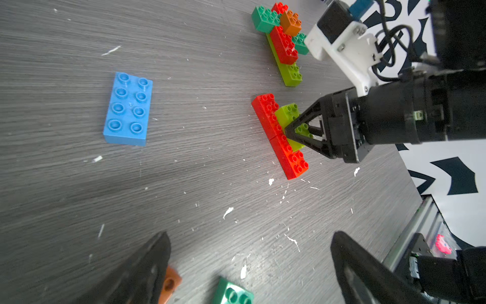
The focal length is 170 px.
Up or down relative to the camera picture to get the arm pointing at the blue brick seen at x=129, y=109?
Up, in the image.
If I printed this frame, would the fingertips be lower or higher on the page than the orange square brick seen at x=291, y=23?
In the frame, the fingertips appear lower than the orange square brick seen at x=291, y=23.
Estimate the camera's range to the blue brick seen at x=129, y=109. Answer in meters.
Looks like 0.16 m.
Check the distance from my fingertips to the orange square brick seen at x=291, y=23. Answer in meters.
It measures 0.35 m.
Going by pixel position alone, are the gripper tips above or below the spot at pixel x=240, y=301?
The gripper tips appear above the spot at pixel x=240, y=301 in the photo.
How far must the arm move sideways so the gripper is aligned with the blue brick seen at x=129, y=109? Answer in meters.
Estimate: 0.11 m left.
